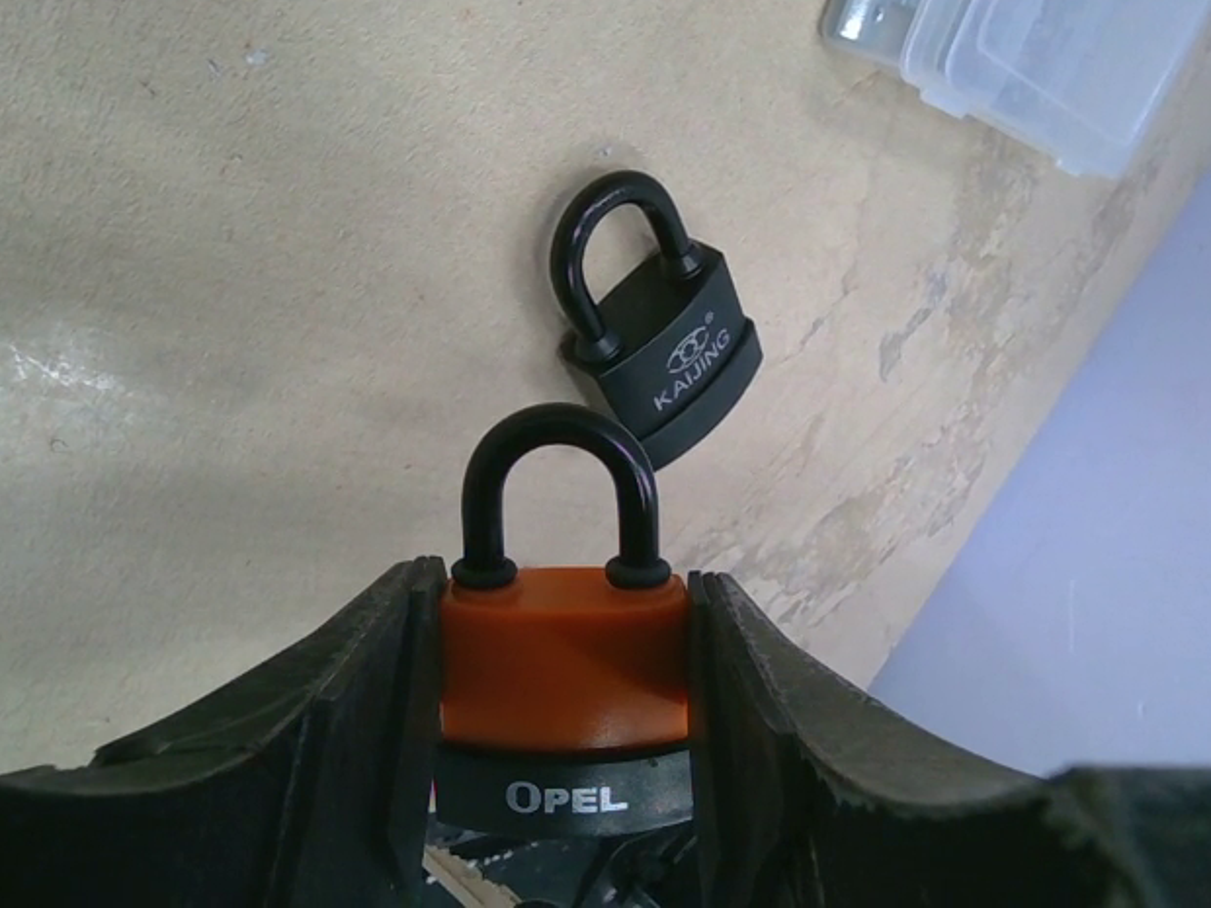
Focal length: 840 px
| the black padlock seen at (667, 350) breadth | 5.3 cm. |
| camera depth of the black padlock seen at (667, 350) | 23.2 cm. |
